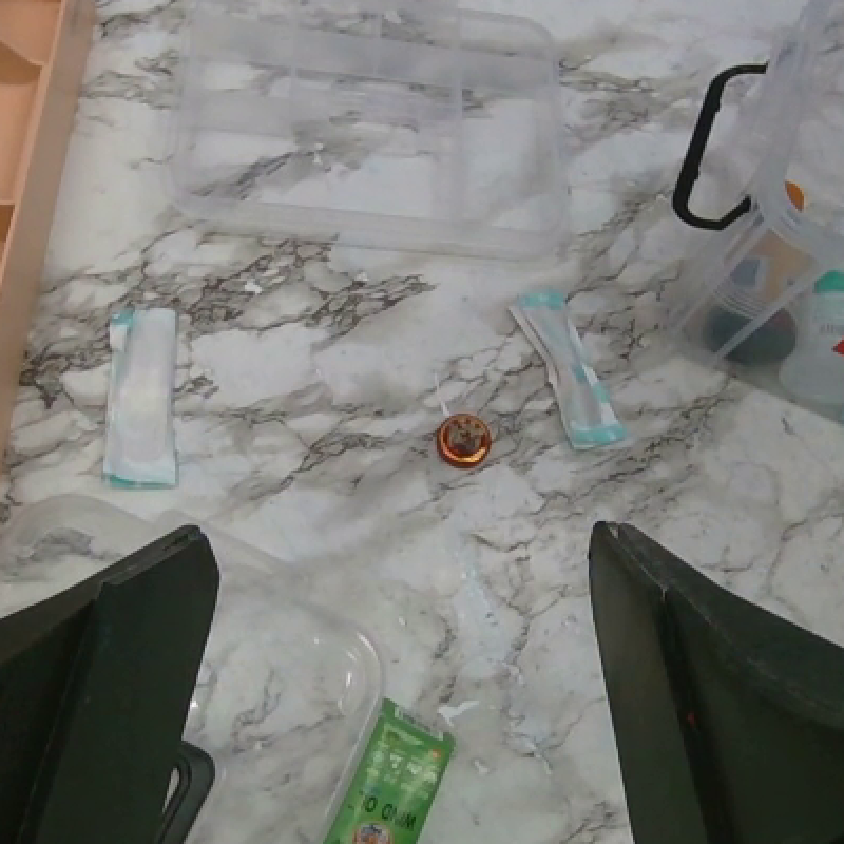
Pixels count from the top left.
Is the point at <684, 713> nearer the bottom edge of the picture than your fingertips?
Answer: yes
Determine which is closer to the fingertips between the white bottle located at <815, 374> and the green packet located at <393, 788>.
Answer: the green packet
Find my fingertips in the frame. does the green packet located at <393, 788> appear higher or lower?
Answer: lower
